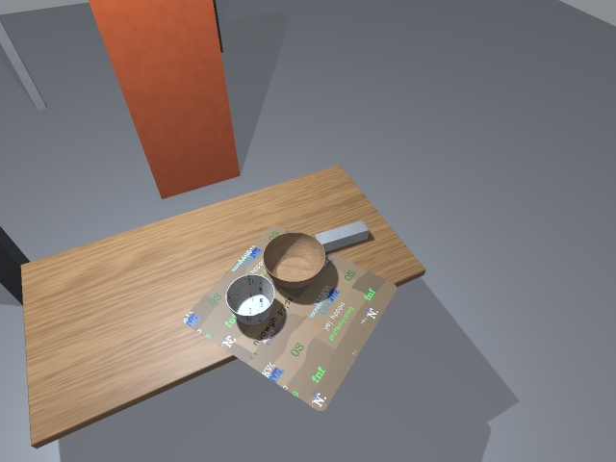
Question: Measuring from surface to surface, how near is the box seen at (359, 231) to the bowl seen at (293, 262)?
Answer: 1.9 centimeters

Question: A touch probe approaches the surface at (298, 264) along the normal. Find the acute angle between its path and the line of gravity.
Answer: 0 deg

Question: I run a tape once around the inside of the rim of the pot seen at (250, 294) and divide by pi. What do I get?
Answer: 12.2 centimeters

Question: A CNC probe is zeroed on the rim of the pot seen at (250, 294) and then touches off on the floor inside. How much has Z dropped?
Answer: 7.1 centimeters

